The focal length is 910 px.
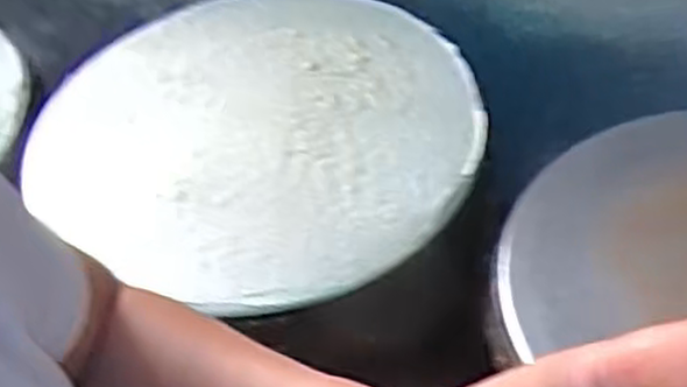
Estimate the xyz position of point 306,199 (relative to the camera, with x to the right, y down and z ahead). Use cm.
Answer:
(-2.9, 0.5, 72.4)

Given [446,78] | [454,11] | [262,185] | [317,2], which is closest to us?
[262,185]

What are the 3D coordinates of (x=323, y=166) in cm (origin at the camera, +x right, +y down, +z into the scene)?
(-1.7, -2.2, 74.3)

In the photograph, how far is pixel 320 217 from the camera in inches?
28.04

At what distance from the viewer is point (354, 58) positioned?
0.84m

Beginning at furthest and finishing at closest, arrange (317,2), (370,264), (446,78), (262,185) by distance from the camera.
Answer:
1. (317,2)
2. (446,78)
3. (262,185)
4. (370,264)

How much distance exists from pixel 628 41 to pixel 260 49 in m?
0.38

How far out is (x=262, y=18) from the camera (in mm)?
922

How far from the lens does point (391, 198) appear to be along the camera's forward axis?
28.02 inches

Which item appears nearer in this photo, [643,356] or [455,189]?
[643,356]

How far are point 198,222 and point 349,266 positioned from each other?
0.13 metres

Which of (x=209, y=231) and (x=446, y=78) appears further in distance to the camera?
(x=446, y=78)

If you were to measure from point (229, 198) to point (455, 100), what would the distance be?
0.21m

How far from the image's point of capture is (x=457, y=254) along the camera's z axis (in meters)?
0.89

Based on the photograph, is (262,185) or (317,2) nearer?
(262,185)

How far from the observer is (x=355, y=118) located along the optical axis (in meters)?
0.78

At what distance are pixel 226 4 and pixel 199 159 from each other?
242 mm

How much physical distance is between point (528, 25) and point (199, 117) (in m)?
0.39

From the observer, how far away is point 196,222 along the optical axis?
2.350 feet

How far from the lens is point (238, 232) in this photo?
2.310ft

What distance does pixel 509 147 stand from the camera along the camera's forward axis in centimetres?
108.1

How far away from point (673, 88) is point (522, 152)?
0.676ft

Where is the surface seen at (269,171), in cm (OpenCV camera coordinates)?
(-6.0, -1.8, 74.7)
